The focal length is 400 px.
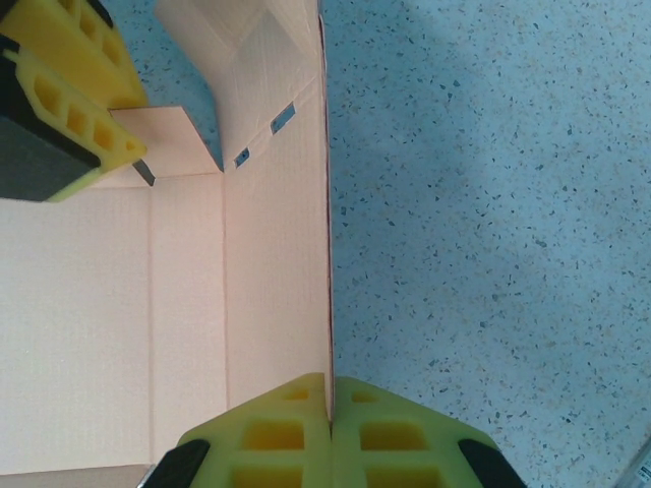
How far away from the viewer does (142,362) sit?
0.199 metres

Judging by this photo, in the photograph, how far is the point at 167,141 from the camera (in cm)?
18.2

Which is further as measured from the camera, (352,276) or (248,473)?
(352,276)

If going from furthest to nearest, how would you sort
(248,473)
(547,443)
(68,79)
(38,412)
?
(547,443) > (38,412) > (68,79) > (248,473)

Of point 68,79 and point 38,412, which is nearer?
point 68,79

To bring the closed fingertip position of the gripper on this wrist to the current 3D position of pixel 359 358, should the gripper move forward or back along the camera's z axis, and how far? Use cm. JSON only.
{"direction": "forward", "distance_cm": 12.4}

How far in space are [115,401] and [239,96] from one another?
6.31 inches

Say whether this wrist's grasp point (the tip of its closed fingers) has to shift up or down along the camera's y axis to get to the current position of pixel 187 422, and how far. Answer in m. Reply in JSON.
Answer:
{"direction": "down", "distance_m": 0.053}

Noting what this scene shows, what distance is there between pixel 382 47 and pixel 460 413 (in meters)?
0.216

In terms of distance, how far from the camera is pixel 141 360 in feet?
0.654

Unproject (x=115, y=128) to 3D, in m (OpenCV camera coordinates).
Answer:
(-0.079, -0.045, 0.148)

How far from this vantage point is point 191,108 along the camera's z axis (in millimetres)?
220

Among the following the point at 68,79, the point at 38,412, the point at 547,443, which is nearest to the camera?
the point at 68,79

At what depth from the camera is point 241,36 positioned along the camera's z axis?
6.41 inches

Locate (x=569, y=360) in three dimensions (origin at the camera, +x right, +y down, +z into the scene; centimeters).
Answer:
(14.2, 6.6, 23.1)

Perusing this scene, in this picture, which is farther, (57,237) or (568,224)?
(568,224)

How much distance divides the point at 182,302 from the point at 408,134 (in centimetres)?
15.7

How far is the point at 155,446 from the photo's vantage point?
19.7 cm

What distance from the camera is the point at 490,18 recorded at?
0.247m

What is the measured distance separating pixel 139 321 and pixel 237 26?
0.479 ft

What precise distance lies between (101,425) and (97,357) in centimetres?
3.4

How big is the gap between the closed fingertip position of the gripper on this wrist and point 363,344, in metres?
0.127

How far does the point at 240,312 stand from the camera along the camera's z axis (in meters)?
0.183

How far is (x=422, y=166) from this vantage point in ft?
0.761

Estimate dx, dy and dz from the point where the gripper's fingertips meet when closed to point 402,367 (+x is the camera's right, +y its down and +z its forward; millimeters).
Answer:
(40, 31, 126)

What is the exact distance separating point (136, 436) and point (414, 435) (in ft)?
0.587

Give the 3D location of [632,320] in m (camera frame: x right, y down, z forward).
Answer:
(0.185, 0.044, 0.239)
